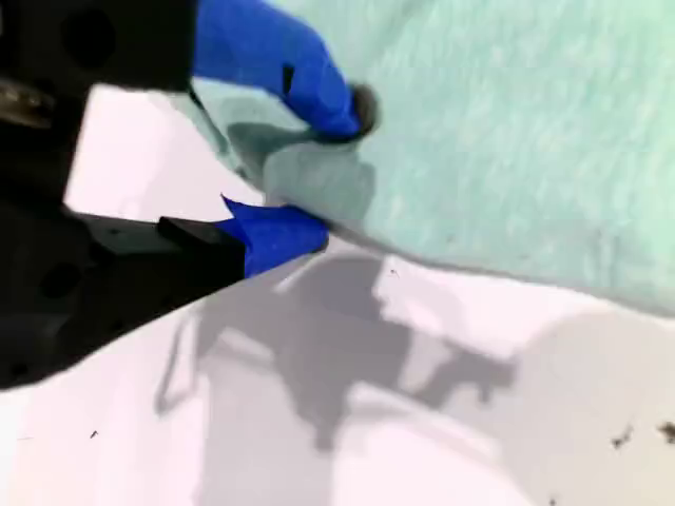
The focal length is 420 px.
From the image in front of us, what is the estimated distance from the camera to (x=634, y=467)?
6.4 cm

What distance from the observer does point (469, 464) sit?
77mm

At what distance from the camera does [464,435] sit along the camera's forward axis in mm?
78

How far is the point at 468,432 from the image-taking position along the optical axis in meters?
0.077

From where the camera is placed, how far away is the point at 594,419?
0.220 feet

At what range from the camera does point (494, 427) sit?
0.075 m

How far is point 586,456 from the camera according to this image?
67 mm
